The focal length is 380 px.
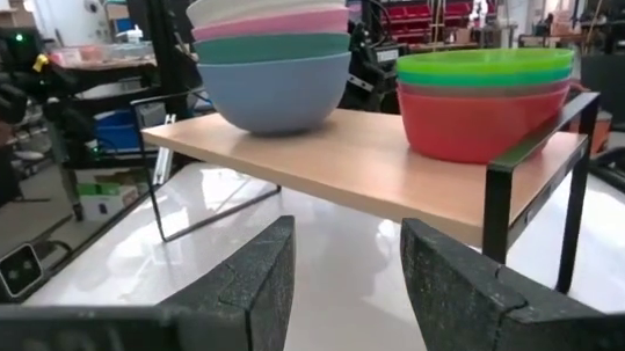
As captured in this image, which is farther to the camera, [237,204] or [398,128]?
[237,204]

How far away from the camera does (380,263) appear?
1.451 ft

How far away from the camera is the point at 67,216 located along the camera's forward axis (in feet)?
9.43

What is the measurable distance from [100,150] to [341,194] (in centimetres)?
81.7

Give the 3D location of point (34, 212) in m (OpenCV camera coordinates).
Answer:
(-2.209, 0.295, 2.954)

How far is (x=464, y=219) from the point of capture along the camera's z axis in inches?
7.82

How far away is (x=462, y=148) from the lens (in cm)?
25.9

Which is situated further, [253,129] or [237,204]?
[237,204]

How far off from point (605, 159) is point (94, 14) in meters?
4.20

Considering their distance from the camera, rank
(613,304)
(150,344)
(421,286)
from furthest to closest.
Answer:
(613,304) > (421,286) > (150,344)

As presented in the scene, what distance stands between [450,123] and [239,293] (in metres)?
0.22

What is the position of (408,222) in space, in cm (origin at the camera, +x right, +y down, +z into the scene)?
(2.6, 1.3, 10.0)

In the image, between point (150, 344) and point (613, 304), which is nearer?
point (150, 344)

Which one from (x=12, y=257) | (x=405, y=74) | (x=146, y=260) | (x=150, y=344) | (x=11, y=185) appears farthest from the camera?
(x=11, y=185)

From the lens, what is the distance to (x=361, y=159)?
0.30m

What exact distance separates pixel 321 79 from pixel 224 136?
128 mm

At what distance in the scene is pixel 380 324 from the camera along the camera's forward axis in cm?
34.9

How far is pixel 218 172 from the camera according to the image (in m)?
0.79

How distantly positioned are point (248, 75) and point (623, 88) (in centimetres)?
380.4

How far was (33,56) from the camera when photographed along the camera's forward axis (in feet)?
2.43

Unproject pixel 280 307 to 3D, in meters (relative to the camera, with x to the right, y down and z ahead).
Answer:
(-0.007, 0.028, 0.081)

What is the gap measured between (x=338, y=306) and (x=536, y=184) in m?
0.23

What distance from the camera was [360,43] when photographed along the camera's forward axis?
2.151 ft
